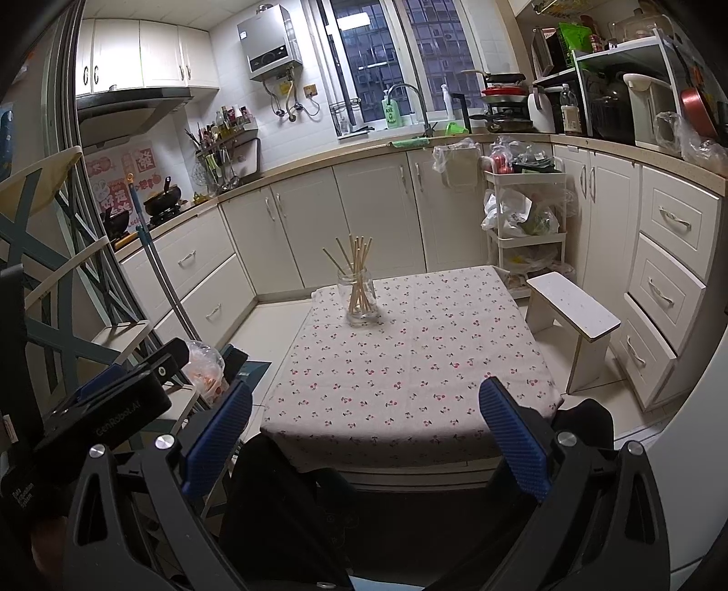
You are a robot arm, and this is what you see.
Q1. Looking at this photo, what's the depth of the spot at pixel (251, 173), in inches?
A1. 67.3 in.

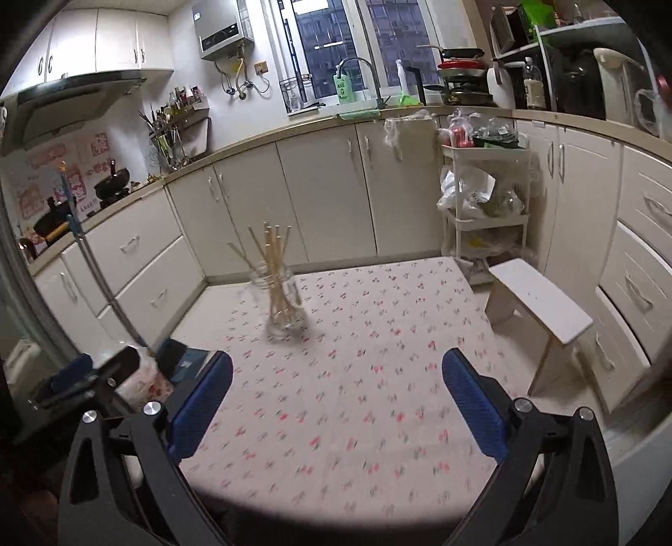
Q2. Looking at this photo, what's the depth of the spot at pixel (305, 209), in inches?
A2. 47.1 in.

